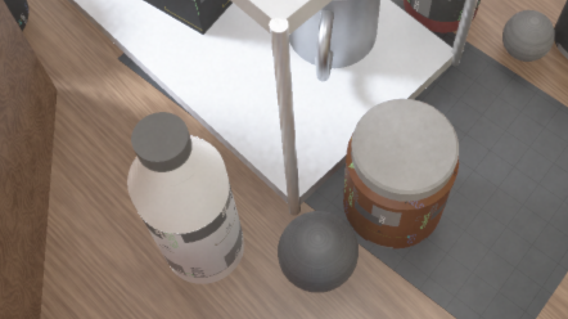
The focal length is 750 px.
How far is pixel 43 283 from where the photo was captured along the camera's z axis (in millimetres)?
554

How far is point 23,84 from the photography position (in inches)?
21.59

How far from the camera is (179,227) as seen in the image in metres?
0.45

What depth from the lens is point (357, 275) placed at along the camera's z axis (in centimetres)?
54.4

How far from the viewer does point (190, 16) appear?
1.995 feet

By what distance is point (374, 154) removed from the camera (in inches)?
18.60

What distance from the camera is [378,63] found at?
1.984 ft

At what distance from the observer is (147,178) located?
0.42 m
